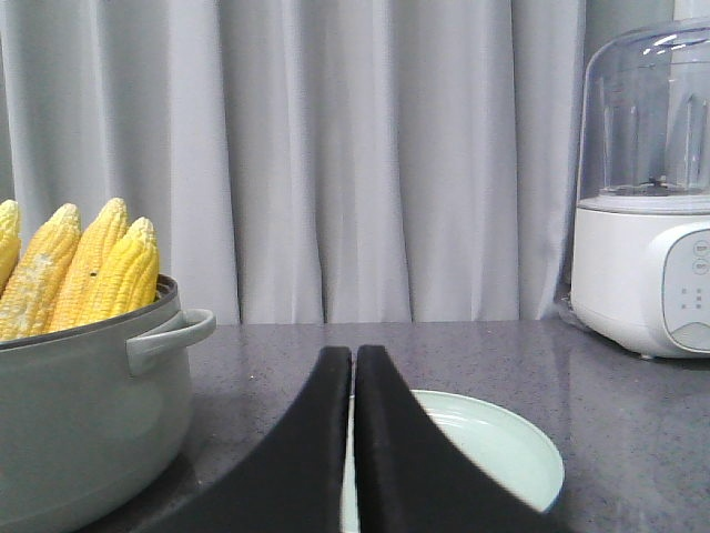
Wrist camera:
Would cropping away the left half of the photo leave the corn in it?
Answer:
No.
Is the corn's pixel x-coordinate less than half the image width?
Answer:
Yes.
